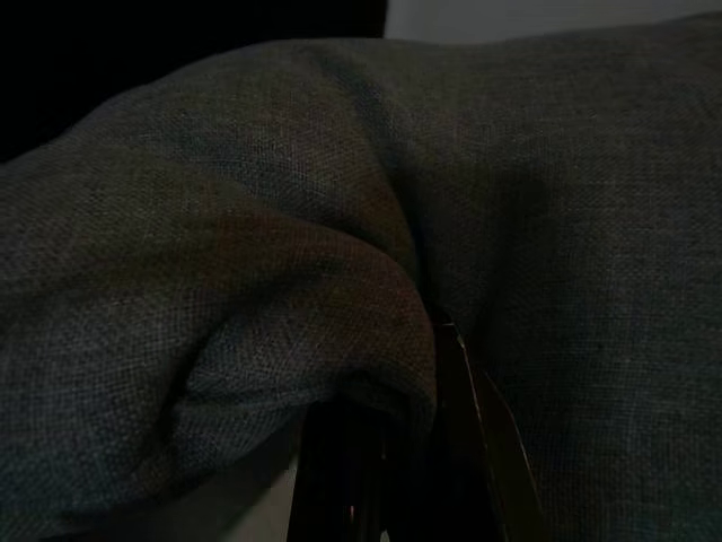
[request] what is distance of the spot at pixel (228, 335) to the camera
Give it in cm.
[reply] Somewhere near 6.0 cm.
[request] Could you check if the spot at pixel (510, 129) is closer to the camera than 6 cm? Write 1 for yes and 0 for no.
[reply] 0
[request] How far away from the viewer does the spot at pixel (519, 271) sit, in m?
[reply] It's about 0.093 m away.
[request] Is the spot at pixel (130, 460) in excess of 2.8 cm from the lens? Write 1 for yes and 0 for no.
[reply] 1
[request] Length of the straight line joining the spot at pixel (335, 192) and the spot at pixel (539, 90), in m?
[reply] approx 0.060 m
